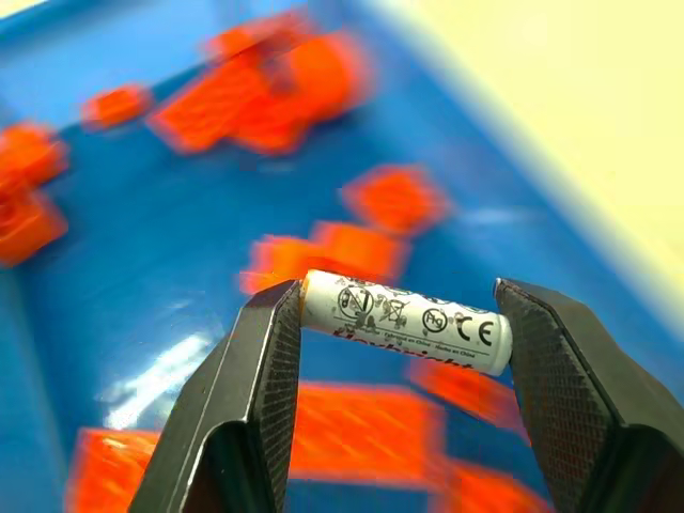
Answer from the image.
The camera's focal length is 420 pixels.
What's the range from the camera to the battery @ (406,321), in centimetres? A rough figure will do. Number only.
9
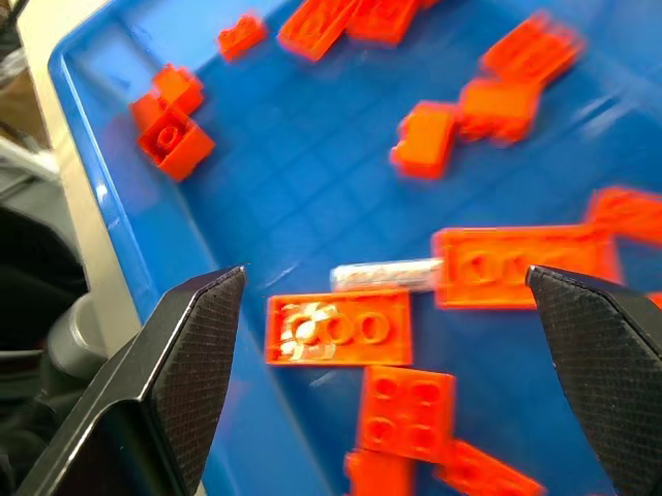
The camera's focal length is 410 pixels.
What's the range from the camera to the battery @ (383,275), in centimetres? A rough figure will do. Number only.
17
